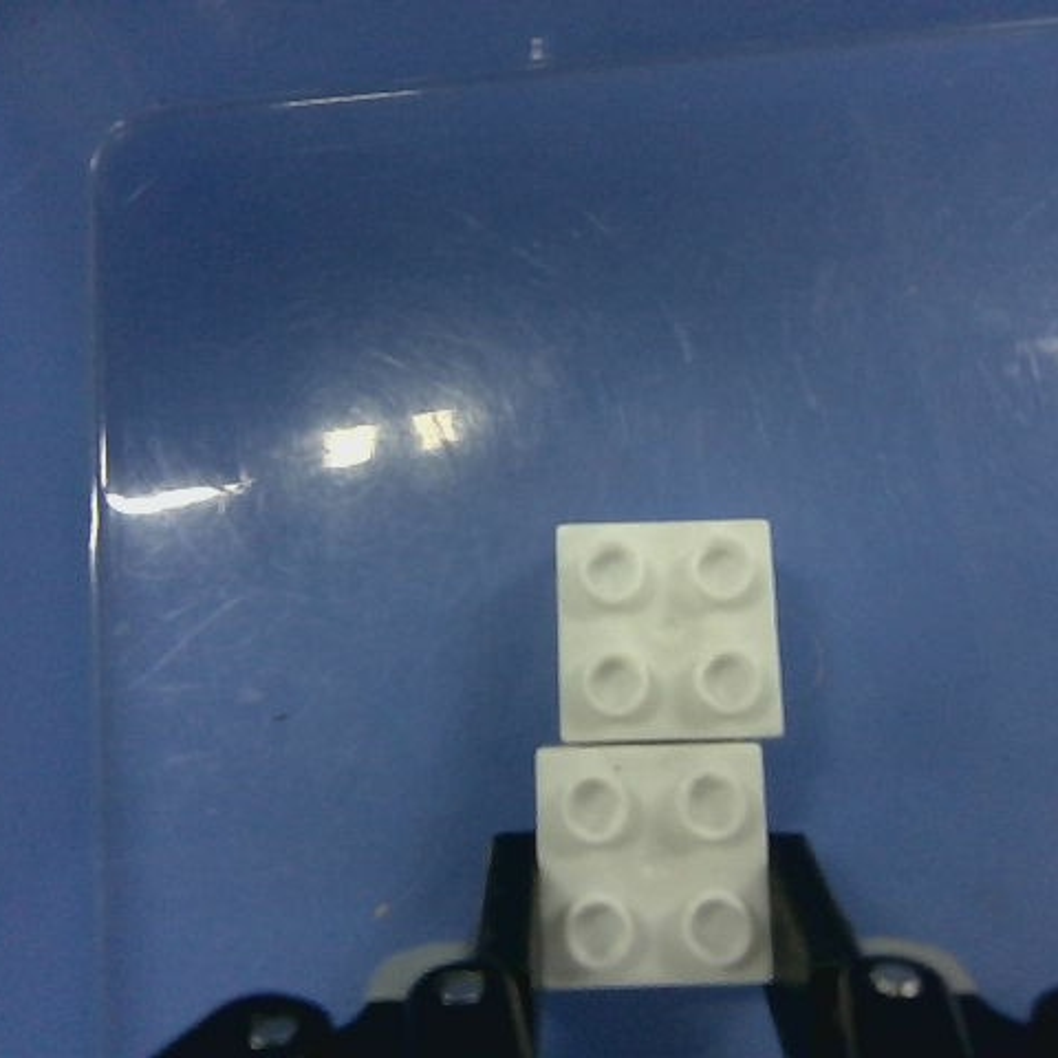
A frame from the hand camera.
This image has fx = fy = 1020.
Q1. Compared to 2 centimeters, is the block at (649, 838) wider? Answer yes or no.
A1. yes

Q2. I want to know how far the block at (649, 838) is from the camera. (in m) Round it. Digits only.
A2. 0.14

